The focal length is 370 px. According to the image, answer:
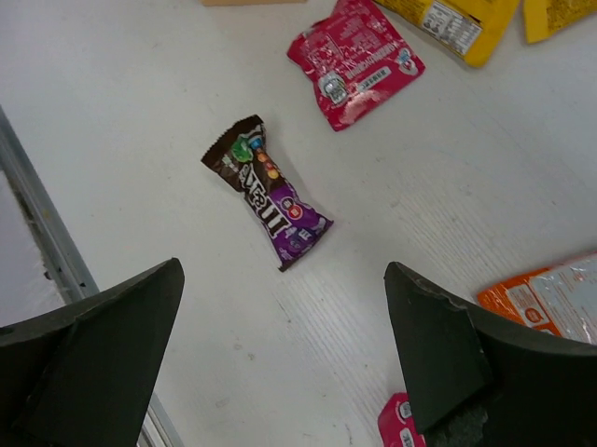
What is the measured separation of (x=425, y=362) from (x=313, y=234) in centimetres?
19.5

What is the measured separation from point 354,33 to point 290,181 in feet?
0.441

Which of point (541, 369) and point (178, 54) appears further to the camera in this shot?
point (178, 54)

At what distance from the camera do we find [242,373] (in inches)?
12.70

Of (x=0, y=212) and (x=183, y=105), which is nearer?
(x=183, y=105)

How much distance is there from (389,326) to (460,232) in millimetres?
92

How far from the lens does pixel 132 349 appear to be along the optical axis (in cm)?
10.4

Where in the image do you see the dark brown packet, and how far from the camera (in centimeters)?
(271, 204), 29.3 centimeters

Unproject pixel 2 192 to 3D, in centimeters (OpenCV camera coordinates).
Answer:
(-35.5, -4.4, 43.2)

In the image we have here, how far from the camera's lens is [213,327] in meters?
0.335

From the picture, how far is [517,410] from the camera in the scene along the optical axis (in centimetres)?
6.2

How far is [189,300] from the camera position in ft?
1.131

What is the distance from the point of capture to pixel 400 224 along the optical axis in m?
0.293

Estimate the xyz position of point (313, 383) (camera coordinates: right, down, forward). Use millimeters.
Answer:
(13, 129, 303)

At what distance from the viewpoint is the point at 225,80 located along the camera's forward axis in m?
0.353

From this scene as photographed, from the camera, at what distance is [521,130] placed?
0.273m

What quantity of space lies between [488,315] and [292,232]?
211 millimetres

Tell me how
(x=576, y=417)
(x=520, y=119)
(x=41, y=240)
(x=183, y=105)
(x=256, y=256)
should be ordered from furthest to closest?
1. (x=41, y=240)
2. (x=183, y=105)
3. (x=256, y=256)
4. (x=520, y=119)
5. (x=576, y=417)
